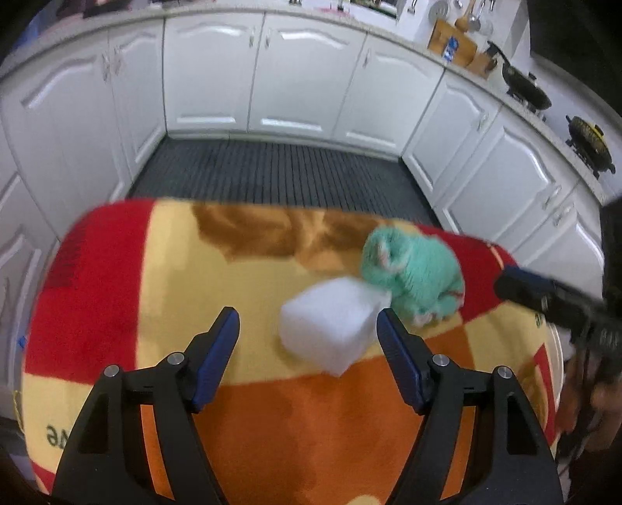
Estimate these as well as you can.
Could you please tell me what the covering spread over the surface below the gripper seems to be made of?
Soft, fleecy fabric
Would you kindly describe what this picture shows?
A two-fingered gripper is held above a colourful patterned covering with a white object and a bunched-up green item on it, in a kitchen with white cabinets.
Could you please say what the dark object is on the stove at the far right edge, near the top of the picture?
A black pan
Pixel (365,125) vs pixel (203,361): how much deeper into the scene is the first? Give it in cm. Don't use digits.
One hundred seven centimetres.
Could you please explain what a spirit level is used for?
It is used to check whether a surface is perfectly horizontal or vertical.
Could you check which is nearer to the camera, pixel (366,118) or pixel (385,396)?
Pixel (385,396).
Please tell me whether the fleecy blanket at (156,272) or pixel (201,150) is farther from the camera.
Pixel (201,150).
